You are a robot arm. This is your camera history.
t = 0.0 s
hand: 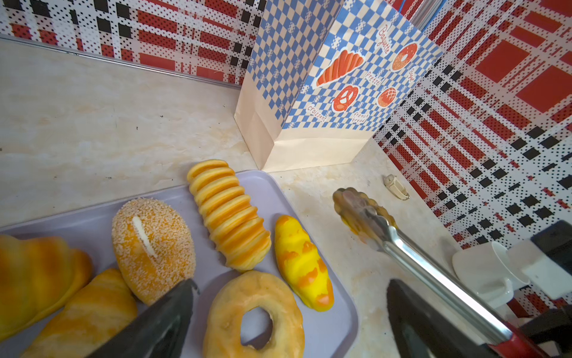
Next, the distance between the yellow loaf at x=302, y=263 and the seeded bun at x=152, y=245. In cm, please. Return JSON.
{"estimate_cm": 16.3}
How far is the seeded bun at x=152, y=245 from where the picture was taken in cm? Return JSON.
{"estimate_cm": 18.1}
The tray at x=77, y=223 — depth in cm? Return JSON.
{"estimate_cm": 20.7}
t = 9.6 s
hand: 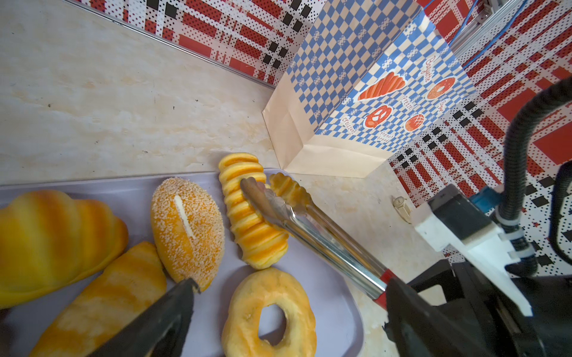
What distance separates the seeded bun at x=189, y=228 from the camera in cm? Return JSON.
{"estimate_cm": 18.4}
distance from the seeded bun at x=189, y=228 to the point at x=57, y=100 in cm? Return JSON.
{"estimate_cm": 21.9}
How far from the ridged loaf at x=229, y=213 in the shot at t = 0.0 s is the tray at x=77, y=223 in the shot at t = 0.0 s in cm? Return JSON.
{"estimate_cm": 15.0}
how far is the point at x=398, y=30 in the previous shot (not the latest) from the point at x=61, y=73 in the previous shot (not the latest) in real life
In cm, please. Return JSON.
{"estimate_cm": 50.1}
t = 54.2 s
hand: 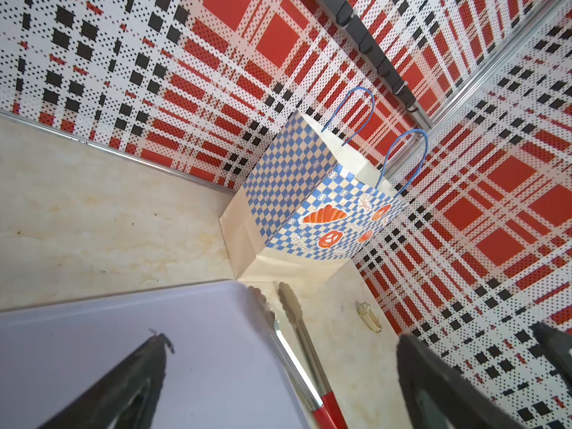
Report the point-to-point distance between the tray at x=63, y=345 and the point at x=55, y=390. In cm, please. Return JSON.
{"estimate_cm": 3.8}
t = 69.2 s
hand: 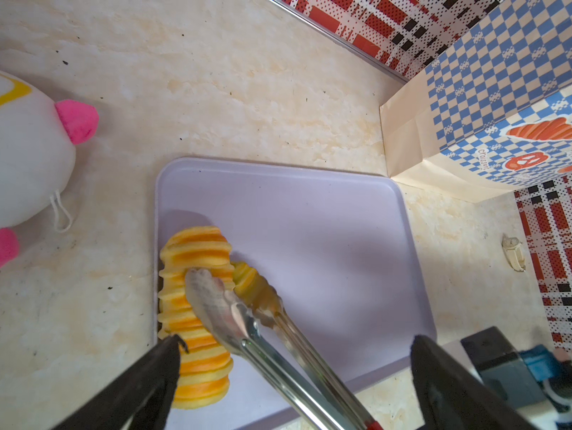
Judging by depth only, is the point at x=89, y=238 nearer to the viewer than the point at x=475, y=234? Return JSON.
{"estimate": true}
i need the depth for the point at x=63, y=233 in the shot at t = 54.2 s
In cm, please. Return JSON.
{"estimate_cm": 31.8}
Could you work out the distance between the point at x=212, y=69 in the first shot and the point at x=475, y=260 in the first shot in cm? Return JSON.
{"estimate_cm": 73.1}
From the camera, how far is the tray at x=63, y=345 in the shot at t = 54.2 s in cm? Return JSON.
{"estimate_cm": 24.4}
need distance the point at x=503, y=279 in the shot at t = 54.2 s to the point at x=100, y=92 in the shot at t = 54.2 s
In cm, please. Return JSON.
{"estimate_cm": 97.5}
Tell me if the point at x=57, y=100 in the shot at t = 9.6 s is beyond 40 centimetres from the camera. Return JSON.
{"estimate": false}
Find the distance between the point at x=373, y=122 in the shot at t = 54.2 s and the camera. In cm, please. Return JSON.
{"estimate_cm": 71.9}
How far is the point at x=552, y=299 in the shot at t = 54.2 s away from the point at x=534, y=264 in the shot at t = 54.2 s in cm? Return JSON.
{"estimate_cm": 7.4}
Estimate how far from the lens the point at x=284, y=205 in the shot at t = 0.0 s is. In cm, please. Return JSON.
{"estimate_cm": 34.2}
